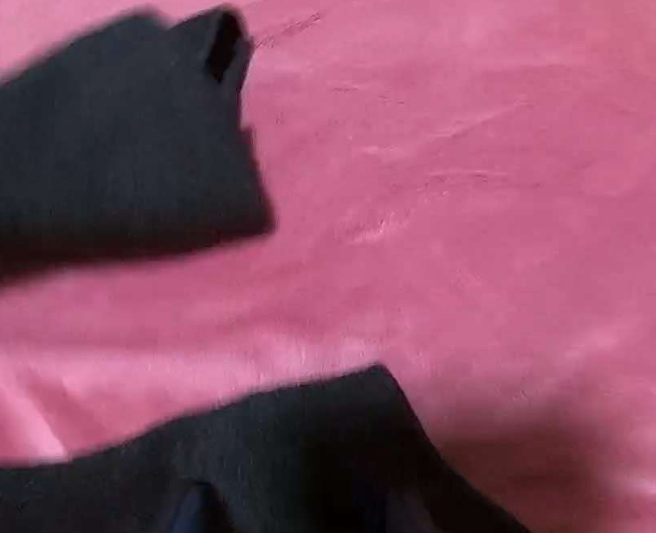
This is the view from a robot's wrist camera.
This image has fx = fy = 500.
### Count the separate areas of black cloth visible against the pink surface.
There are two separate areas of black cloth.

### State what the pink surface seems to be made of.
Smooth, slightly wrinkled fabric

### What's the depth to the spot at x=584, y=160? Answer in centimetres. Round it. Tell me briefly.
13 cm, roughly.

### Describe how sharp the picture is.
Soft and somewhat blurry

### Estimate the distance between the camera and the spot at pixel x=535, y=21. Answer in centimetres. Round it. Tell me briefly.
About 16 cm from the camera.

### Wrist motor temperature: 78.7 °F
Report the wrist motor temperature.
The wrist motor temperature is 78.7 °F.

### how far away is the spot at pixel x=393, y=47 from the camera in this shot
Answer in centimetres. Round it. Tell me briefly.
16 cm.

